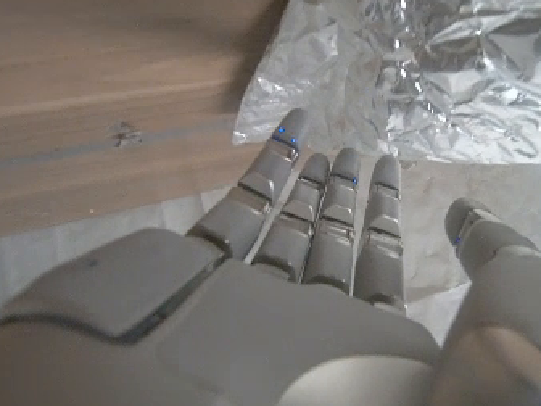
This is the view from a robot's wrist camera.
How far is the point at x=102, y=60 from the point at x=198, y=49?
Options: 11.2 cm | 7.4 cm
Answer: 7.4 cm
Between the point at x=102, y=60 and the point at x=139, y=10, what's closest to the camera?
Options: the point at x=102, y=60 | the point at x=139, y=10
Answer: the point at x=139, y=10
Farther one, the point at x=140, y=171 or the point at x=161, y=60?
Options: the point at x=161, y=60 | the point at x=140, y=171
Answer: the point at x=140, y=171
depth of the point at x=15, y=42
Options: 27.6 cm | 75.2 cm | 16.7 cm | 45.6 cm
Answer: 27.6 cm
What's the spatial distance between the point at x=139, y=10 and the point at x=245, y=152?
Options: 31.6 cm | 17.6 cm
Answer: 31.6 cm
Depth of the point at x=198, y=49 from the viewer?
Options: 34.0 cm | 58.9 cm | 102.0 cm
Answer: 34.0 cm
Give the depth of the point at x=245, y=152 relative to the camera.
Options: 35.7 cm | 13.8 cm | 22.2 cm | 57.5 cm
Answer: 57.5 cm
